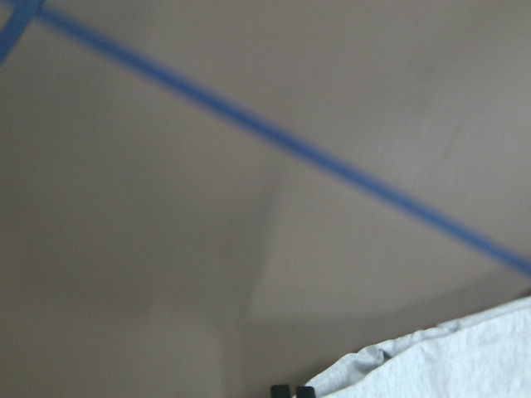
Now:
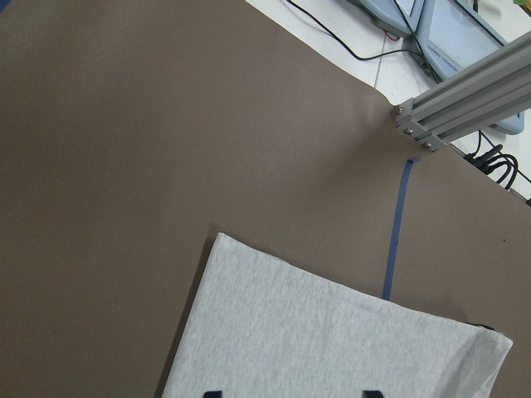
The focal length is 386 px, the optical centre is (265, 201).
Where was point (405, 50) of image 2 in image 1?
out of view
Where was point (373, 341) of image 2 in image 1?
out of view
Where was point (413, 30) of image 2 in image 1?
out of view
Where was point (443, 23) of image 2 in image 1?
out of view
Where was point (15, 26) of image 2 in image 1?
out of view
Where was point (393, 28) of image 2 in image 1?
out of view
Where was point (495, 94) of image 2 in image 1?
out of view
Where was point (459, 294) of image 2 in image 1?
out of view
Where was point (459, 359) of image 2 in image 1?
out of view
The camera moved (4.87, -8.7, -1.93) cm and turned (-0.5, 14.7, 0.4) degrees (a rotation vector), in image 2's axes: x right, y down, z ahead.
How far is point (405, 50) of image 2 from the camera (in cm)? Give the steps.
In image 1: out of view, so can't triangulate
Depth: about 67.6 cm
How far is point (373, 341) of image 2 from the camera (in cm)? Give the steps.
In image 1: out of view, so can't triangulate
Depth: about 35.8 cm
